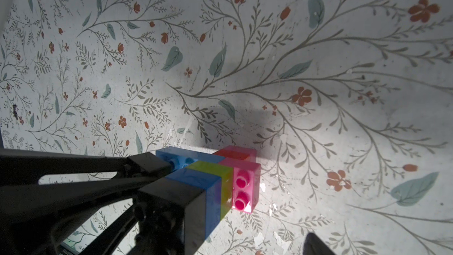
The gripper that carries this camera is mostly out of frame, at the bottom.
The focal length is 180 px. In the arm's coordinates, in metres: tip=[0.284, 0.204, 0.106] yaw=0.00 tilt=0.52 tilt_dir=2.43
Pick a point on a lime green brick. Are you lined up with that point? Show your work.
Lime green brick: pixel (218, 170)
Where the gripper would land: (274, 178)
Offset right in the image: about -0.025 m
Offset up in the image: about 0.025 m
Image right, in the arm's axes = (cos(yaw), sin(yaw)) = (cos(0.00), sin(0.00)) = (1.000, 0.000)
Image up, in the arm's axes = (-sin(yaw), cos(yaw)) = (0.000, 1.000)
Move = offset right * image right + offset up * image up = -0.025 * (1.000, 0.000) + 0.025 * (0.000, 1.000) = (-0.025, 0.025) m
Goal = tip + move = (0.284, 0.204) + (-0.025, 0.025) = (0.259, 0.229) m
Length of the move = sqrt((-0.025)^2 + 0.025^2) = 0.035 m
Lined up (within 0.02 m)? 0.035 >= 0.02, so no
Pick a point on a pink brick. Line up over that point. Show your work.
Pink brick: pixel (247, 170)
Where the gripper would land: (274, 178)
Offset right in the image: about -0.009 m
Offset up in the image: about 0.023 m
Image right, in the arm's axes = (cos(yaw), sin(yaw)) = (cos(0.00), sin(0.00)) = (1.000, 0.000)
Image up, in the arm's axes = (-sin(yaw), cos(yaw)) = (0.000, 1.000)
Move = offset right * image right + offset up * image up = -0.009 * (1.000, 0.000) + 0.023 * (0.000, 1.000) = (-0.009, 0.023) m
Goal = tip + move = (0.284, 0.204) + (-0.009, 0.023) = (0.275, 0.227) m
Length of the move = sqrt((-0.009)^2 + 0.023^2) = 0.025 m
Lined up already (within 0.02 m)? 0.025 >= 0.02, so no
